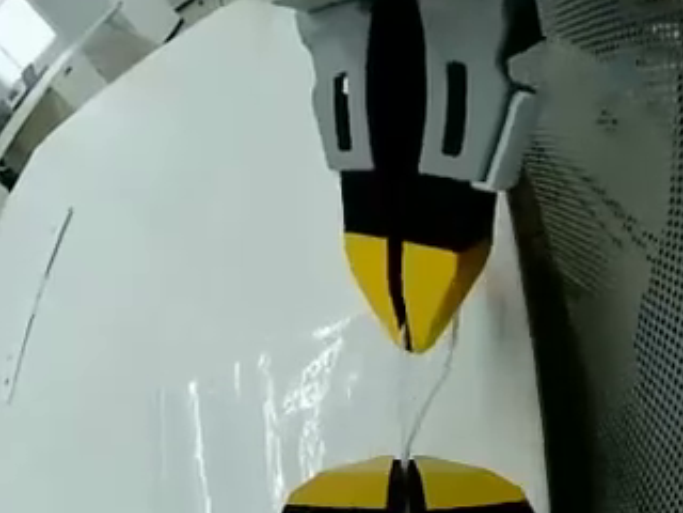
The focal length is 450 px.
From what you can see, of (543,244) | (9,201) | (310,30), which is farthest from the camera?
(9,201)

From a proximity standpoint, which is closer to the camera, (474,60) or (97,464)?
(474,60)

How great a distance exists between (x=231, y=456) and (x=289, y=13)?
545mm

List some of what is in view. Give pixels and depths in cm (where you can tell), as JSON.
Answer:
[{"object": "clear resealable bag", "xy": [274, 402]}, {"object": "white table", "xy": [129, 289], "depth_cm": 38.9}]

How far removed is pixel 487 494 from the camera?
8.4 cm

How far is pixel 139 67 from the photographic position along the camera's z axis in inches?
33.29

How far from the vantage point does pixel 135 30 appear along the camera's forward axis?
3581 millimetres

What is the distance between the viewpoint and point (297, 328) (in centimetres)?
26.6

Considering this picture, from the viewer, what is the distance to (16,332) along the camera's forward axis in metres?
0.518

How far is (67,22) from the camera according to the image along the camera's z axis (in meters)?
3.477

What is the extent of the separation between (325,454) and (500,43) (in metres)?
0.198

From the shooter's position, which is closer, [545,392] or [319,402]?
[545,392]

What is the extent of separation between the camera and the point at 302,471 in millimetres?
216

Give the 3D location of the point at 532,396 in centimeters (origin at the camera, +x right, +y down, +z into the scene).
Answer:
(8.2, 6.2, 17.9)

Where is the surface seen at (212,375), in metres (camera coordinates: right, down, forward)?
(-0.086, 0.077, 0.282)

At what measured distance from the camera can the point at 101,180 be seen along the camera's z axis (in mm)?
582

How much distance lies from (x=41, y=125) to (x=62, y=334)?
9.831 feet

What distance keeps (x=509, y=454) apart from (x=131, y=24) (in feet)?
14.848
